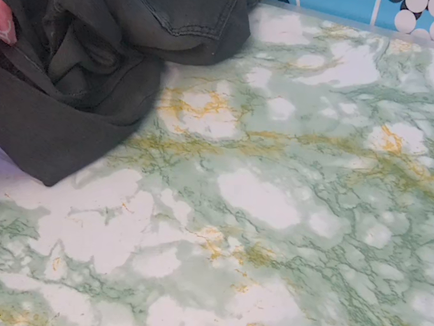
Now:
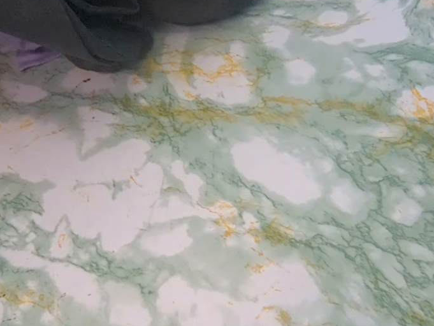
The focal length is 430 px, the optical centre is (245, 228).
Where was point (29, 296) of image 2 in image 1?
[24, 317]
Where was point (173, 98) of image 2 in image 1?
[163, 132]
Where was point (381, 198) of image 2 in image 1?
[354, 223]
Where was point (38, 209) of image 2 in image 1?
[33, 234]
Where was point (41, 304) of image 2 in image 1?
[35, 324]
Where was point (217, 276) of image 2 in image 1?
[204, 295]
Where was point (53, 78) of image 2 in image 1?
hidden
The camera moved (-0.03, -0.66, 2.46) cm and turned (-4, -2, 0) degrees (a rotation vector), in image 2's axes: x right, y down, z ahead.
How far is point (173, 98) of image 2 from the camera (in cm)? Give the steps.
Same point in image 1: (163, 132)
Lens distortion: small, but non-square pixels can throw off triangulation
Depth ≈ 39.6 cm
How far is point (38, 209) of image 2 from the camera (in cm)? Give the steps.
Same point in image 1: (33, 234)
Lens distortion: small
Without the rotation = (33, 234) rotated by (4, 2, 0) degrees = (51, 204)
Parallax in x = 51 - 38 = 13 px
Pixels from centre = 51 - 245 = -194 px
Depth = (focal length * move right - pixels from centre * move ahead) / parallax = (430 * (-0.03) - (-194) * 2.46) / 13 = (-12.9 - (-477.24)) / 13 = 464.34 / 13 = 35.7 cm
